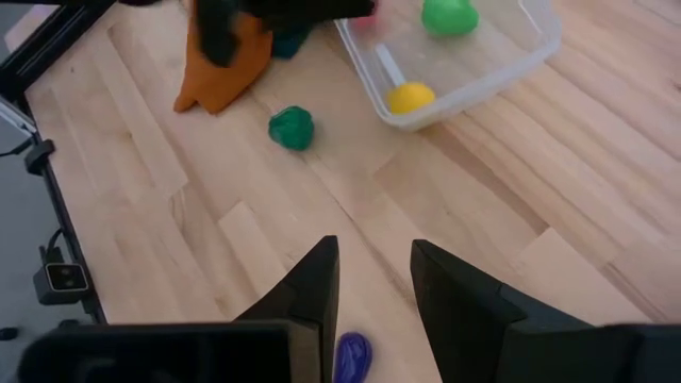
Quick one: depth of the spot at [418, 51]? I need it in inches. Roughly 15.9 in.
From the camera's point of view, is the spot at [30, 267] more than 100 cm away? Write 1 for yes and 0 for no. 0
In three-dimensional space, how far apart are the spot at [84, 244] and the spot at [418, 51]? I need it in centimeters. Roughly 52.5 cm.
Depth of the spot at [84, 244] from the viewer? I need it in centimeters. Roughly 49.4 cm.
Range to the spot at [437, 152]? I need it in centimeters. Roughly 36.6 cm.
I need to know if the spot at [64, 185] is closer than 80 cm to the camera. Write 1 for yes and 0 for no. 1
